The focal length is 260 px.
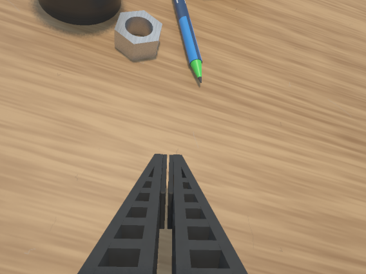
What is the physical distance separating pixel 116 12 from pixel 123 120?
0.103 m

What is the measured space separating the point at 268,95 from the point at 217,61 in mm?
50

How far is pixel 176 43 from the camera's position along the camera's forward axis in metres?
0.214

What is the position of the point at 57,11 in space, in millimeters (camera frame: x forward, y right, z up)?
(190, -94, 94)

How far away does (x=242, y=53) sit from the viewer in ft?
0.740

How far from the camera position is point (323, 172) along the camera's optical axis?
0.623ft

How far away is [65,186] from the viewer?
146 millimetres

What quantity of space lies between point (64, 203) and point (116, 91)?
81mm

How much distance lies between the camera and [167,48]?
209 millimetres

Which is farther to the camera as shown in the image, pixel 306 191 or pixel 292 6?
pixel 292 6

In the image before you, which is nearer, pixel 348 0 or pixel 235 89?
pixel 235 89

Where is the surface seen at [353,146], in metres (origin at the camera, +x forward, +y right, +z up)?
(0.207, 0.134, -0.007)

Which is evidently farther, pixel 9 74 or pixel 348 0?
pixel 348 0

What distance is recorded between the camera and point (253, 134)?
0.191 m

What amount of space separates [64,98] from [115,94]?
3.3cm

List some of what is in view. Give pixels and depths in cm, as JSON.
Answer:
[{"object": "pen", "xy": [187, 32], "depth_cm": 20.8}, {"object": "nut", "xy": [139, 27], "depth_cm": 20.3}]

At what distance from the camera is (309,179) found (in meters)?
0.184

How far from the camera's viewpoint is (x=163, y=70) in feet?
0.650
